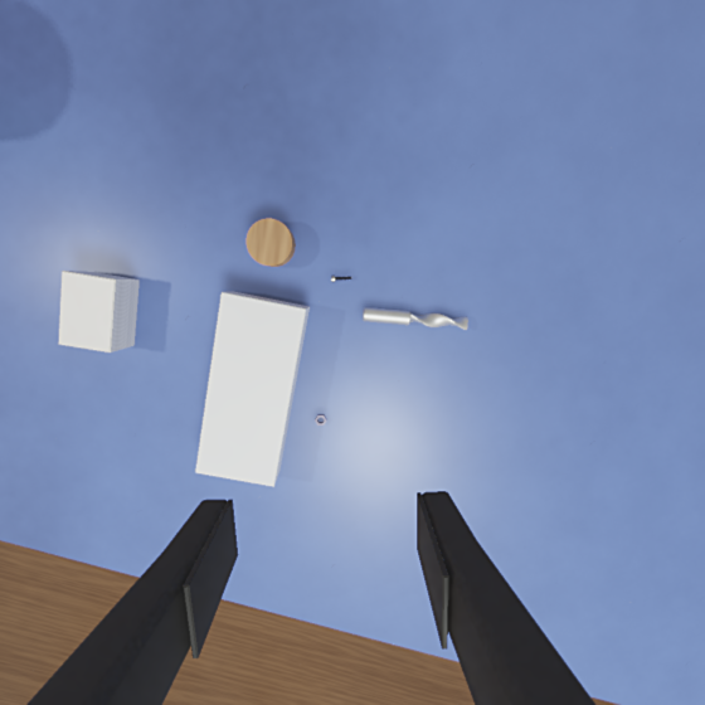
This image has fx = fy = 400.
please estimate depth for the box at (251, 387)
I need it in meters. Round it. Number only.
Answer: 0.34
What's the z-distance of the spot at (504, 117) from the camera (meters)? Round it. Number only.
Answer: 0.34
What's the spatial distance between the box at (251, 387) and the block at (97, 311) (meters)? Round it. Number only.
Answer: 0.14
